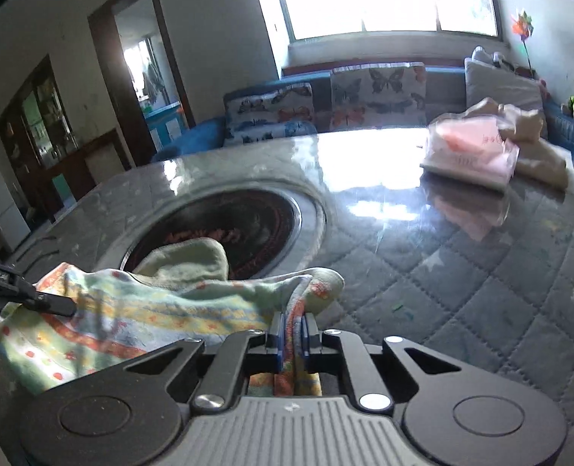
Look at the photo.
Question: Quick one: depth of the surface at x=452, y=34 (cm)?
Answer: 173.4 cm

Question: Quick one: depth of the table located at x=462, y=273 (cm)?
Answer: 19.0 cm

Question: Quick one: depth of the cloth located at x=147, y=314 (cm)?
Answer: 19.3 cm

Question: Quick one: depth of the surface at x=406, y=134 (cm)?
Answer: 47.6 cm

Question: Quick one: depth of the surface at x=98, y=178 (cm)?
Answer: 265.5 cm

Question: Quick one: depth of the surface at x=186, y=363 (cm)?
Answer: 7.0 cm

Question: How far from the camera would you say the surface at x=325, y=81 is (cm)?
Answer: 164.1 cm

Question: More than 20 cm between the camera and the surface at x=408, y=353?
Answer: No

